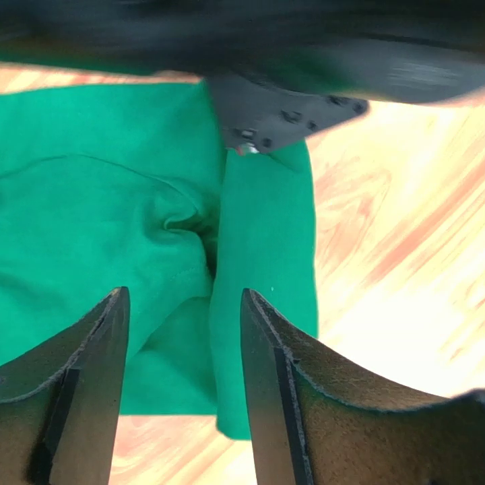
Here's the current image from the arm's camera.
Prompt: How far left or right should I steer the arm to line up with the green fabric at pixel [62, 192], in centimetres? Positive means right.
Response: -8.3

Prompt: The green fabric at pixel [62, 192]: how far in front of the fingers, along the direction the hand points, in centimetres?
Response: 13.2

